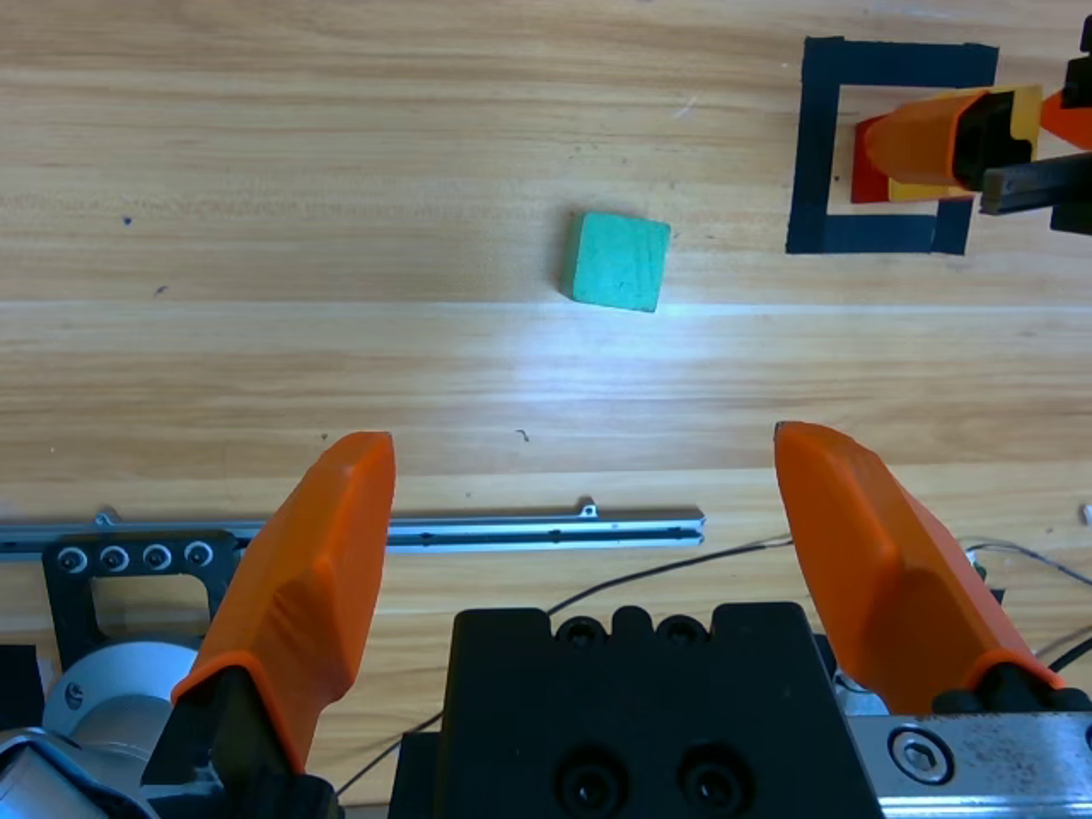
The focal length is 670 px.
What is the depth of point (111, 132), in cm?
30.4
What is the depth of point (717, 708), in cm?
6.9
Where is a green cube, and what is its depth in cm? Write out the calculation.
Location: (616, 256)
Opposite edges: (568, 254), (664, 269)
Apparent size = sqrt((664 - 568)**2 + (269 - 254)**2) = 97 px
True size ~ 4.4 cm
Distance from the camera = focal length * true size / apparent size = 670 * 4.4 / 97 = 30.4 cm
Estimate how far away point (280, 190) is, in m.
0.318
